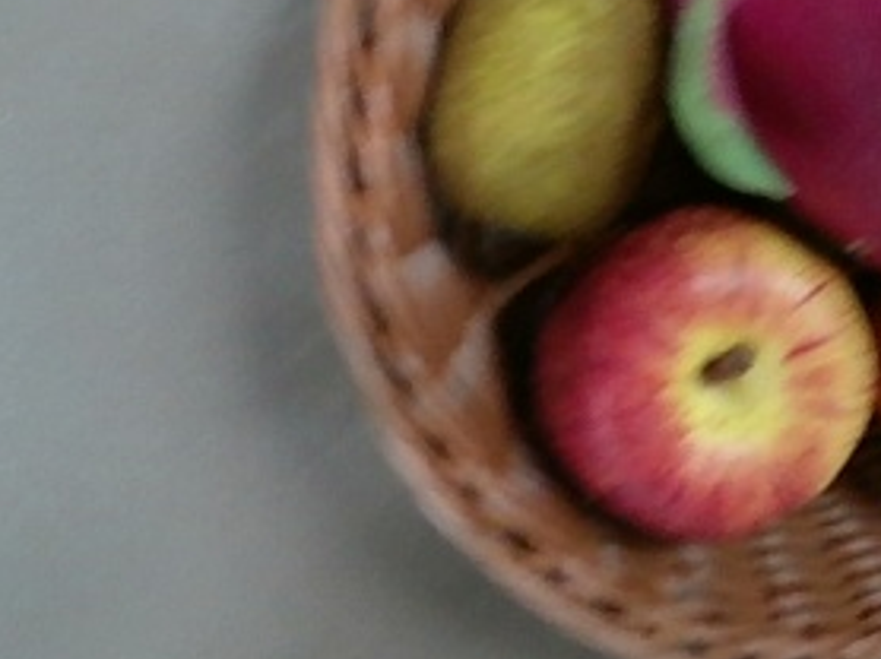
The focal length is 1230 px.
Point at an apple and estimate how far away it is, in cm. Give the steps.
Pixel: (701, 365)
Edges: (587, 495), (823, 260)
Size in the image = √((823 - 587)² + (495 - 260)²) = 333 px
Real size ≈ 6.9 cm
Depth = focal length · real size / size in the image = 1230 · 6.9 / 333 = 25.5 cm
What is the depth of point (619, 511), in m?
0.26
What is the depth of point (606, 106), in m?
0.25
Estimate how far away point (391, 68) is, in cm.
24.8
